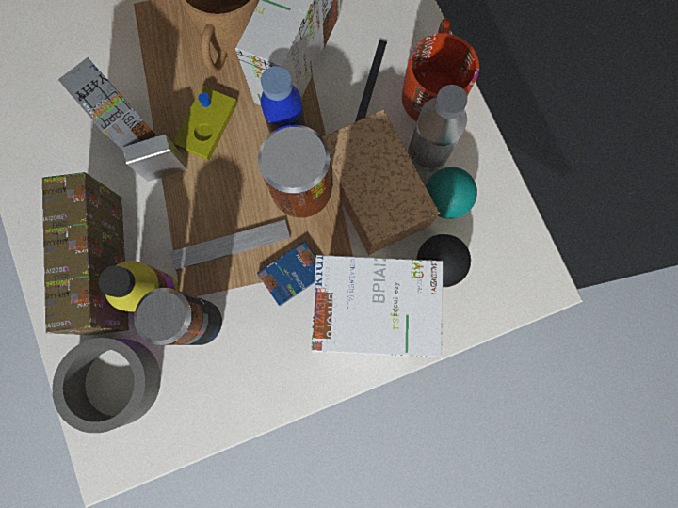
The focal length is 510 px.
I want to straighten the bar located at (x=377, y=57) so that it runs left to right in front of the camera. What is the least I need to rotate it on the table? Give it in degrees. 74
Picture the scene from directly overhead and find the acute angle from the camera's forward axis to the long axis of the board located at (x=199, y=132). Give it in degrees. 24
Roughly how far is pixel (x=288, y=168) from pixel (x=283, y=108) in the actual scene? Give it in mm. 64
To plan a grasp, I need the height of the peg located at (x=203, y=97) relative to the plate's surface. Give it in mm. 12
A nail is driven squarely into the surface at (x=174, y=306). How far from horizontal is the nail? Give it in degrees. 90
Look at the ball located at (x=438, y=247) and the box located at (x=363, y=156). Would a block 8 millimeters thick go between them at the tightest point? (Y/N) Y
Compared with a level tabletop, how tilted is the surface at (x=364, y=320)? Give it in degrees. 0
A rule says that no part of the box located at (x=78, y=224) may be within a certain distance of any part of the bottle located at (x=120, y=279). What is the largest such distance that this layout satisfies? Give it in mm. 10
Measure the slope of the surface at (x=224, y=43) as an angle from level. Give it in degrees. 85
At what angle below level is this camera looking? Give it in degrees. 80
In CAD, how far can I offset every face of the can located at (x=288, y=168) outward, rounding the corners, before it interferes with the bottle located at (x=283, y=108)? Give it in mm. 10
